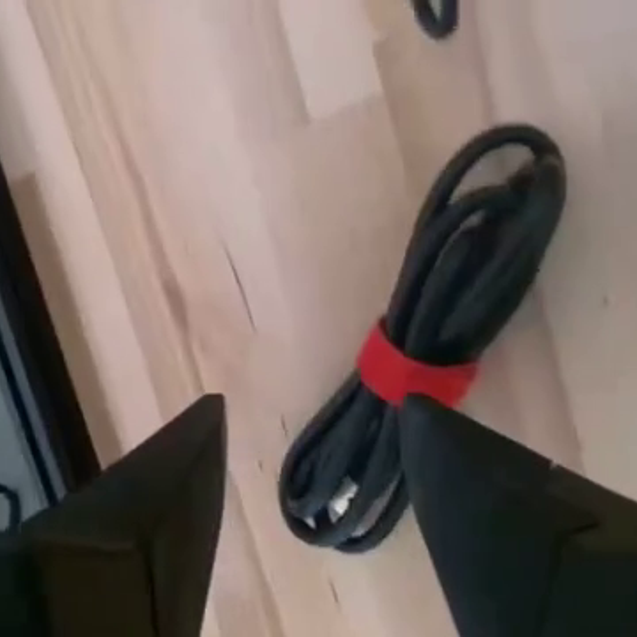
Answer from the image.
Could you work out how far sideways the hand needs to shift to line up with the red strap at x=397, y=377? I need it in inches. Return JSON. Count right as positive.
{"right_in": 0.9}
how far ahead along the gripper direction is the red strap at x=397, y=377
I need it in inches. Return JSON.
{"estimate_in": 1.2}
